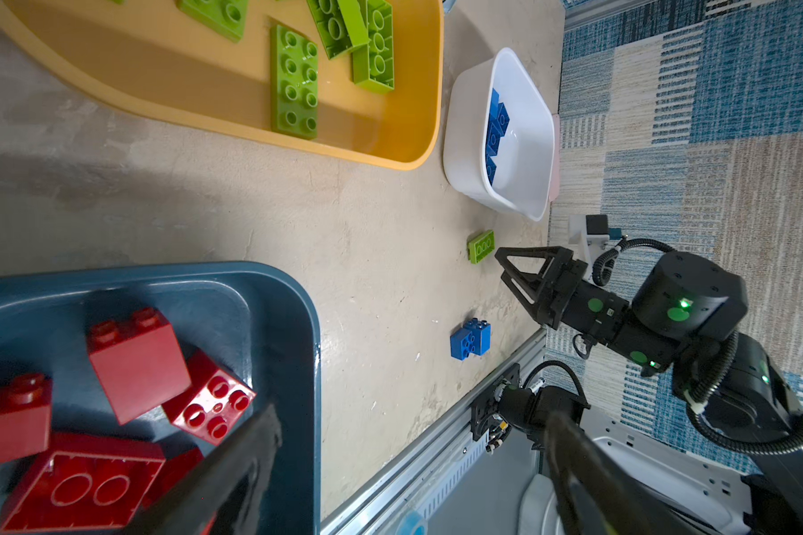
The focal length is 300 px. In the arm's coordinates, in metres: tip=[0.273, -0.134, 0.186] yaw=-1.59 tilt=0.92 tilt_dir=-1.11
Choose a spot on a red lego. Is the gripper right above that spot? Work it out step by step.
Red lego: pixel (135, 353)
Going straight down, the gripper lands at: (228, 324)
Gap right in the image ≈ -0.050 m
Gap up in the image ≈ 0.004 m
Image right, in the arm's axes = (cos(yaw), sin(yaw)) = (cos(-1.59), sin(-1.59)) = (-0.019, -1.000)
Image up, in the arm's axes = (-sin(yaw), cos(yaw)) = (1.000, -0.019)
Move = gap right · image right + gap up · image up = -0.050 · (-0.019, -1.000) + 0.004 · (1.000, -0.019) = (0.005, 0.050) m
Goal = tip + move = (0.273, -0.134) + (0.005, 0.050) = (0.278, -0.084) m
Length of the move = √(0.005² + 0.050²) = 0.050 m
Lined up (within 0.02 m)? 0.050 ≥ 0.02, so no
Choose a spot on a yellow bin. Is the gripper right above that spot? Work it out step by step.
Yellow bin: pixel (132, 52)
Going straight down, the gripper lands at: (228, 324)
Gap right in the image ≈ -0.039 m
Gap up in the image ≈ 0.146 m
Image right, in the arm's axes = (cos(yaw), sin(yaw)) = (cos(-1.59), sin(-1.59)) = (-0.019, -1.000)
Image up, in the arm's axes = (-sin(yaw), cos(yaw)) = (1.000, -0.019)
Move = gap right · image right + gap up · image up = -0.039 · (-0.019, -1.000) + 0.146 · (1.000, -0.019) = (0.147, 0.036) m
Goal = tip + move = (0.273, -0.134) + (0.147, 0.036) = (0.420, -0.098) m
Length of the move = √(0.147² + 0.036²) = 0.151 m
Lined up (within 0.02 m)? 0.151 ≥ 0.02, so no
